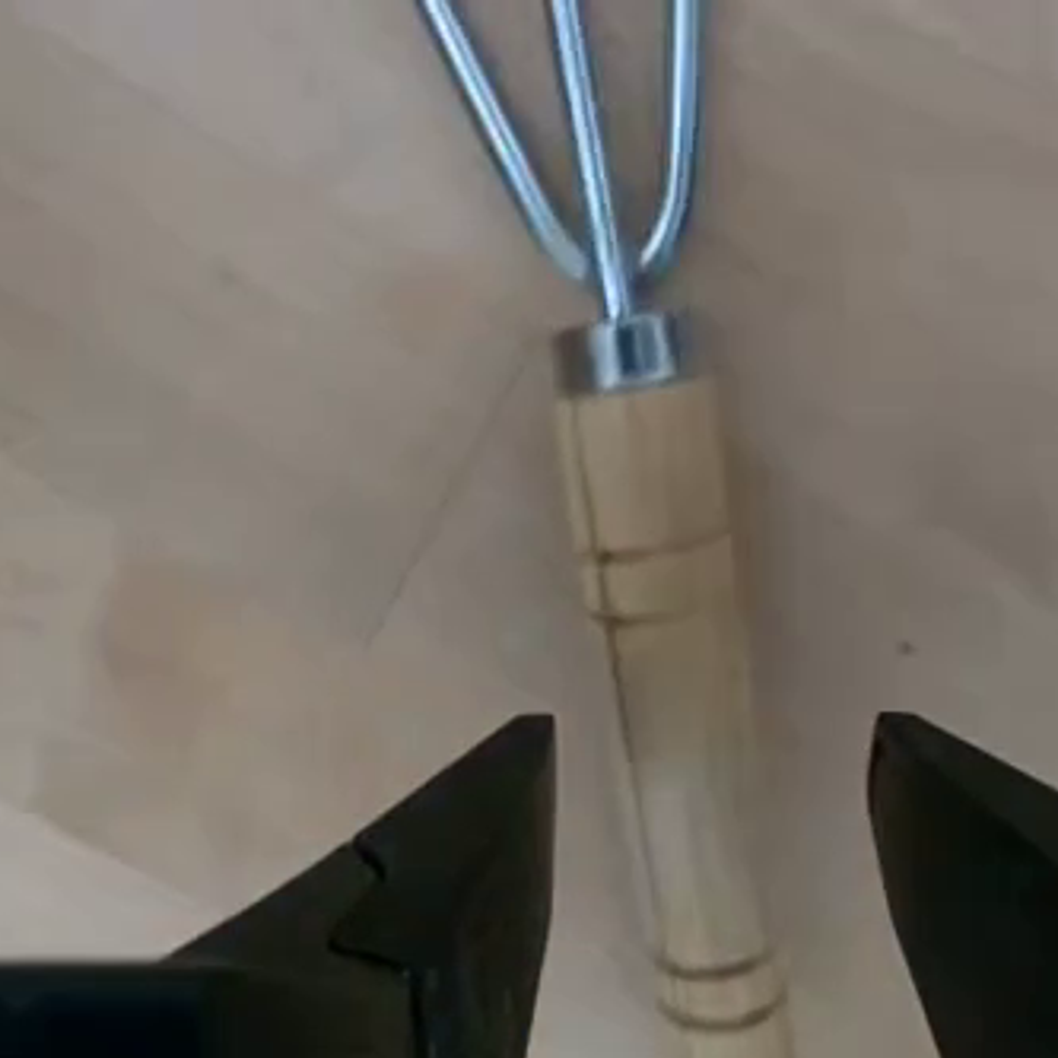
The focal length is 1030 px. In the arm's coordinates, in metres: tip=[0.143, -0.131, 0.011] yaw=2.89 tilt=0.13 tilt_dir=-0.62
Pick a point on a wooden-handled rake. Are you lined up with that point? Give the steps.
Wooden-handled rake: pixel (652, 700)
Where the gripper would land: (708, 704)
Offset right in the image ~ -0.007 m
Offset up in the image ~ 0.000 m
Image right, in the arm's axes = (cos(yaw), sin(yaw)) = (cos(2.89), sin(2.89)) = (-0.969, 0.249)
Image up, in the arm's axes = (-sin(yaw), cos(yaw)) = (-0.249, -0.969)
Move = offset right * image right + offset up * image up = -0.007 * (-0.969, 0.249) + 0.000 * (-0.249, -0.969) = (0.007, -0.002) m
Goal = tip + move = (0.143, -0.131) + (0.007, -0.002) = (0.150, -0.133) m
Distance to move = sqrt(0.007**2 + (-0.002)**2) = 0.007 m
Lined up (within 0.02 m)? 0.007 < 0.02, so yes
